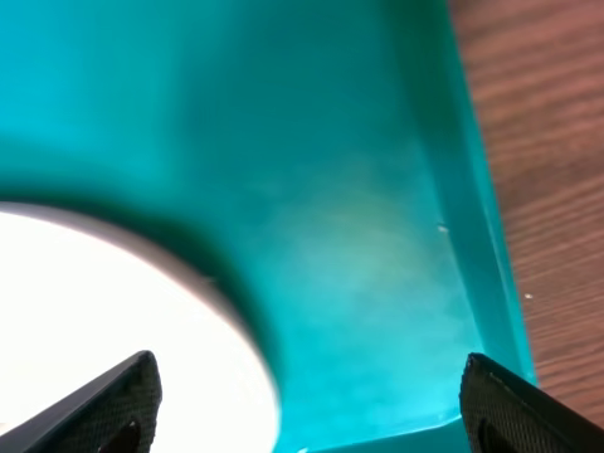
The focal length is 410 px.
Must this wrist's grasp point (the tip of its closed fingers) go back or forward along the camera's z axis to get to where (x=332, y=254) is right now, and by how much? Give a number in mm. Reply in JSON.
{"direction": "forward", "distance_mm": 55}

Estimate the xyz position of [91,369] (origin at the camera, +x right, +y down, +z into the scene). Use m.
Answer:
(-0.092, 0.062, 0.179)

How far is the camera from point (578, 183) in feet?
0.440

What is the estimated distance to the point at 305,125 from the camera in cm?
12.6

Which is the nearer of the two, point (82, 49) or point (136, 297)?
point (82, 49)

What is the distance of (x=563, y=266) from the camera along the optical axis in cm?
15.1

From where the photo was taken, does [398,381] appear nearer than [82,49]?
No

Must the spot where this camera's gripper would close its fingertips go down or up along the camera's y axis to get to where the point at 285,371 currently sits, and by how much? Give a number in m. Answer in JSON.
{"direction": "down", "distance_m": 0.031}

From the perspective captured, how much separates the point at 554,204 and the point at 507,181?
0.064 feet

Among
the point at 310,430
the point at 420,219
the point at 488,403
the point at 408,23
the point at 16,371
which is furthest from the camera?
the point at 310,430

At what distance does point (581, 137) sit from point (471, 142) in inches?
1.53

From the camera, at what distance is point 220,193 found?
139 millimetres

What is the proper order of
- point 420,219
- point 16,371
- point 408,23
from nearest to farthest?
1. point 408,23
2. point 420,219
3. point 16,371

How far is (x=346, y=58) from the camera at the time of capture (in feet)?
0.377

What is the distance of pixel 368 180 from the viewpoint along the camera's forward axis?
134mm

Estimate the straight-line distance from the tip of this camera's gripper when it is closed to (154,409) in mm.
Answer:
36

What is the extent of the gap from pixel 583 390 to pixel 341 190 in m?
0.155

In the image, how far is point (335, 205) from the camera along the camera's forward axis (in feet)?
0.457

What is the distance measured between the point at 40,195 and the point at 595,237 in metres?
0.198

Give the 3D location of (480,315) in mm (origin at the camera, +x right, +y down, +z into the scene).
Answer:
(70, 35, 160)

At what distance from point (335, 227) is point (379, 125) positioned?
0.127 ft

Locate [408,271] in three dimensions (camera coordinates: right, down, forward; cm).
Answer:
(4.0, 1.7, 15.2)

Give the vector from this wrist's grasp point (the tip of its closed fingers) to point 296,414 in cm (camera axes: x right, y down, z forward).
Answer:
(-0.4, 5.8, 10.5)

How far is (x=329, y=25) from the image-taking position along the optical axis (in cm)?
11.1

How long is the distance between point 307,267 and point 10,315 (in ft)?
0.399

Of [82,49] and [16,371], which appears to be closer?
[82,49]

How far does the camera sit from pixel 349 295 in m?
0.159
